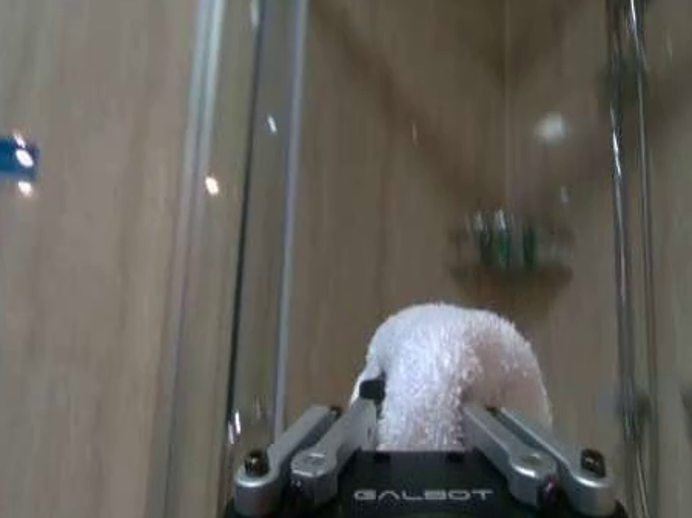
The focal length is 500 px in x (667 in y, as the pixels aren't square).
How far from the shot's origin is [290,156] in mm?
597

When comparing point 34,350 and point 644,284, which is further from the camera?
point 644,284

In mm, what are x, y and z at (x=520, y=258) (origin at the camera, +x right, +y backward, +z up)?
(446, -1251, 2)

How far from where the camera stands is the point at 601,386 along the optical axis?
1041 mm

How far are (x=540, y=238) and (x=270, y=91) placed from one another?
0.823m

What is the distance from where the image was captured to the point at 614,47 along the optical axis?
1.095 meters

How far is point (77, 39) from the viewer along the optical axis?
928 millimetres

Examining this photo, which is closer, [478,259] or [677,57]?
[677,57]

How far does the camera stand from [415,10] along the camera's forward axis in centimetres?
130.3

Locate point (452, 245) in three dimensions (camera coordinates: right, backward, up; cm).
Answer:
(27.7, -127.9, 2.7)

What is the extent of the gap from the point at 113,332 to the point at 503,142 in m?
1.036

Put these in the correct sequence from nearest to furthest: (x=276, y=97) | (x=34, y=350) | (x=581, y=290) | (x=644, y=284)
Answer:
(x=276, y=97)
(x=34, y=350)
(x=644, y=284)
(x=581, y=290)

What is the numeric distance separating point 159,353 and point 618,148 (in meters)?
0.994

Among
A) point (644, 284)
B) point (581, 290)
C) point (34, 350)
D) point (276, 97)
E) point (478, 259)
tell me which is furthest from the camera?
point (478, 259)

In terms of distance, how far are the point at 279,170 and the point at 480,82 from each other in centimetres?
95.1

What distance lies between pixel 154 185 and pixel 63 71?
0.210 m

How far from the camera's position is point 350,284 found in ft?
3.747

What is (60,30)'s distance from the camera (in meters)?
0.917

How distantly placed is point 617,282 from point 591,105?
32.9 cm

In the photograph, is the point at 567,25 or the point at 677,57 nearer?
the point at 677,57

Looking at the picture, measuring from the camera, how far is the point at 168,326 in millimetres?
929

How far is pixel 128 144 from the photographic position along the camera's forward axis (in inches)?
37.38

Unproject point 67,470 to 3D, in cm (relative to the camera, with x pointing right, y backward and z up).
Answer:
(-45.3, -86.2, -25.8)
